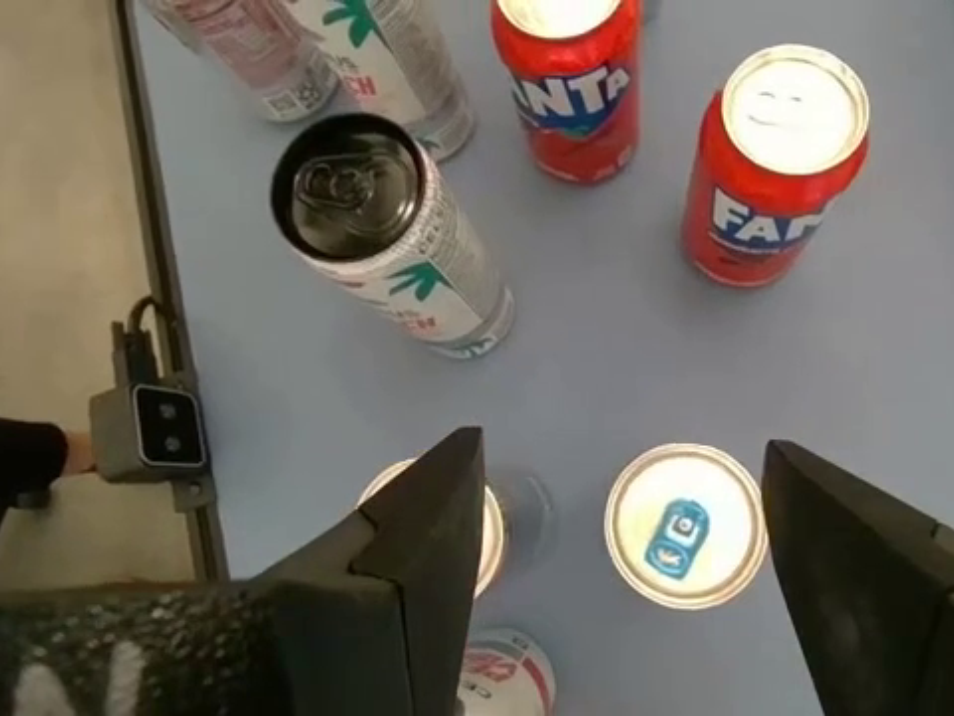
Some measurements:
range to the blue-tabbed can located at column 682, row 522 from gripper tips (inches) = 4.1
